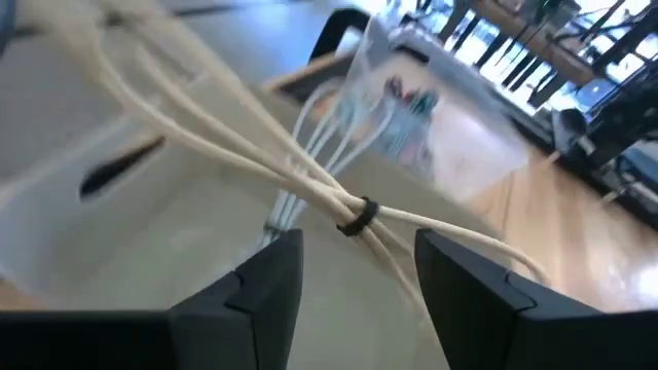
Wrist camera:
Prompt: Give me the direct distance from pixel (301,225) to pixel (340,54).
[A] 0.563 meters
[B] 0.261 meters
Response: [B] 0.261 meters

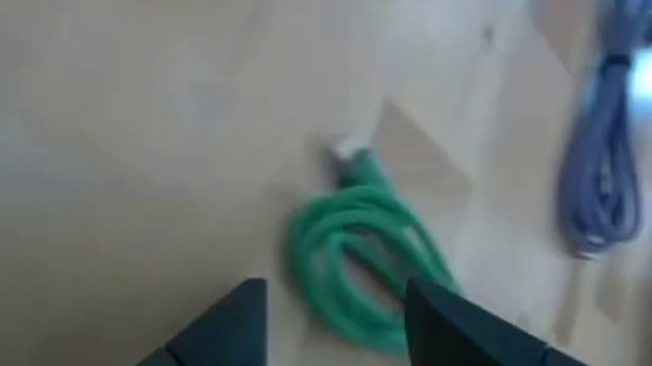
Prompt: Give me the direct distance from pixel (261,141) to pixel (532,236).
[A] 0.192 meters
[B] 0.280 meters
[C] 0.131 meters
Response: [C] 0.131 meters

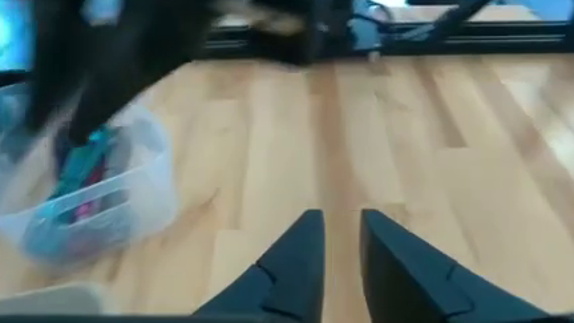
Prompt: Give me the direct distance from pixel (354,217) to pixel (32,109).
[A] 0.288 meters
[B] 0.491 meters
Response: [A] 0.288 meters

